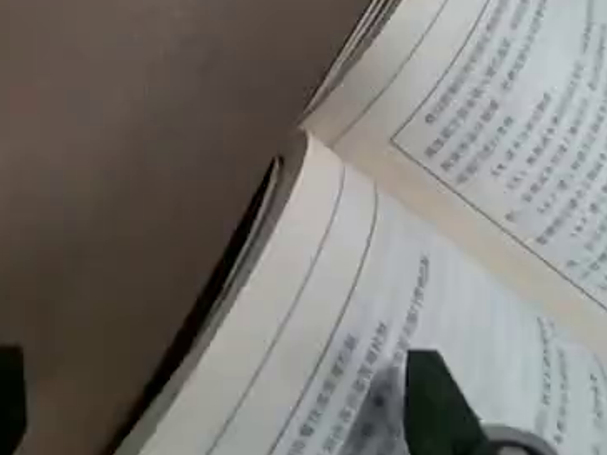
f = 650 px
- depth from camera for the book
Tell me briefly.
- About 197 mm.
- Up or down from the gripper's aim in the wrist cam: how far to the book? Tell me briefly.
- 34 mm up relative to the gripper axis.
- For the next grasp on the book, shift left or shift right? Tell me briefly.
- From what I can see, right.
